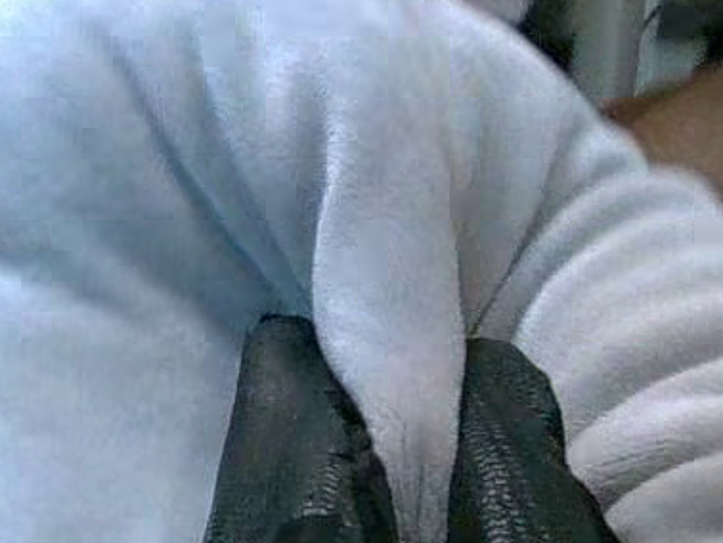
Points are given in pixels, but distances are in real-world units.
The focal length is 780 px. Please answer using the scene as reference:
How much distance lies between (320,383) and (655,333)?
0.044 m

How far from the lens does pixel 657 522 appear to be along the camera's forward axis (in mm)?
70

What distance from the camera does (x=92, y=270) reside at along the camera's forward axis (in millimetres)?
100

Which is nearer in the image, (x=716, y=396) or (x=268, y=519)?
(x=268, y=519)

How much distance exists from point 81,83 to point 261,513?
0.062m

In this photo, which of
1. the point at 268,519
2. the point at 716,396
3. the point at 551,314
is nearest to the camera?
the point at 268,519

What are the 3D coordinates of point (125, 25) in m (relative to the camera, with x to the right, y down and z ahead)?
(-0.030, -0.031, 0.098)

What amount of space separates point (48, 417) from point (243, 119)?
4.4cm

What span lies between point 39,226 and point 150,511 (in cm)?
4.0

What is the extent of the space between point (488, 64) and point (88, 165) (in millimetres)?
59

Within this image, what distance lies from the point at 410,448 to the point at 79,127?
0.197 ft

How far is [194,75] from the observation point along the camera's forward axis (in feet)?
0.312

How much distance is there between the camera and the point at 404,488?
6.7 centimetres

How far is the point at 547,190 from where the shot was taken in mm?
118

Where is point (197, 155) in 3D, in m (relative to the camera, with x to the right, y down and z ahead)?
(-0.020, -0.014, 0.095)

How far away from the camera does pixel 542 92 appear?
120mm

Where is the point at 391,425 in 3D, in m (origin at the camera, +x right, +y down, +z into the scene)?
(0.003, 0.014, 0.069)

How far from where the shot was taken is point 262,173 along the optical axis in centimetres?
9.1

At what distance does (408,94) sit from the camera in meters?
0.087

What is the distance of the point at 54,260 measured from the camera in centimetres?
10.0

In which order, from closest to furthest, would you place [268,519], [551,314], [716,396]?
[268,519] < [716,396] < [551,314]

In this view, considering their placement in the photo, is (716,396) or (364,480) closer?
(364,480)
